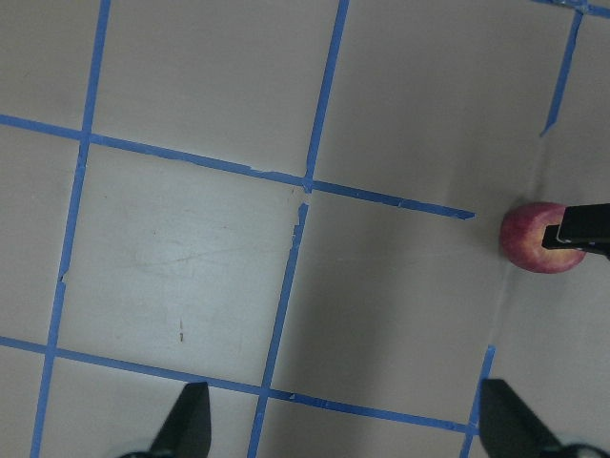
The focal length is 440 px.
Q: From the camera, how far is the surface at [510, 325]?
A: Depth: 0.489m.
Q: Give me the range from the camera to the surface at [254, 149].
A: 0.463m from the camera.
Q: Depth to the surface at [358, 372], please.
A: Around 0.492m.
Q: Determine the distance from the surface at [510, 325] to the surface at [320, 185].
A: Best guess: 0.262m.
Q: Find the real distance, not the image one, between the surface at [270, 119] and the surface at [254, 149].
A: I'd say 0.034m.
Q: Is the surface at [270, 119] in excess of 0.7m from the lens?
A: No.
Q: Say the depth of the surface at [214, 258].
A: 0.474m or so.
